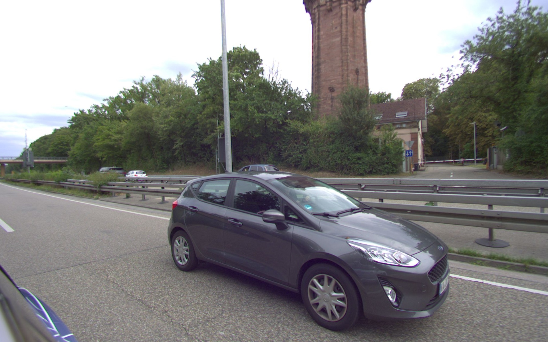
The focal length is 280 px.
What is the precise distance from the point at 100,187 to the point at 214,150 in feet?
60.9

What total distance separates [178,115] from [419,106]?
3499 centimetres

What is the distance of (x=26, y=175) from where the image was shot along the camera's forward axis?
37677 millimetres

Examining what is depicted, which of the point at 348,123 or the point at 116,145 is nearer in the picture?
the point at 348,123

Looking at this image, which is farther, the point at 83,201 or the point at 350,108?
the point at 350,108

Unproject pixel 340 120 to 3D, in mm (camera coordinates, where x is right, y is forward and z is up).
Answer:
(6654, 26978, 4565)

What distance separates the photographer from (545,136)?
1755cm

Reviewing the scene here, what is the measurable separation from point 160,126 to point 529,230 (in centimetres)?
4544

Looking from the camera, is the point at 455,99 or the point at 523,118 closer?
the point at 523,118

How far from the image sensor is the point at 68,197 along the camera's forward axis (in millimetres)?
14579

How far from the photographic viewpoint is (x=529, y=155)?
1841 cm

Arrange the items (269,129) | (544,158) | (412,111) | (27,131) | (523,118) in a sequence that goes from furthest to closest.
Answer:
1. (27,131)
2. (412,111)
3. (269,129)
4. (523,118)
5. (544,158)

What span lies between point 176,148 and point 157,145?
422 centimetres

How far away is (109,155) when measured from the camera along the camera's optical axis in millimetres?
64452

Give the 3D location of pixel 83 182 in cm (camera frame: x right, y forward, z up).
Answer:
(-1291, 1972, -86)

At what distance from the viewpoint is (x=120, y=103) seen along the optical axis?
70.2 meters

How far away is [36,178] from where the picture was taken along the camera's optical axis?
3458 cm

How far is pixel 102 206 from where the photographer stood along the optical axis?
1059cm

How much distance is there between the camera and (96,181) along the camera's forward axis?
59.3 ft

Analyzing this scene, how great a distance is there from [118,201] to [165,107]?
32.2 metres

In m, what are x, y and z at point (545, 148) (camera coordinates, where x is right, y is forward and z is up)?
(16.79, 17.37, 1.27)

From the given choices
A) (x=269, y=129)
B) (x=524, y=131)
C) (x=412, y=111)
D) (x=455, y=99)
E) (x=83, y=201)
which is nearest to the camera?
(x=83, y=201)

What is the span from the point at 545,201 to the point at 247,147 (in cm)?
3292
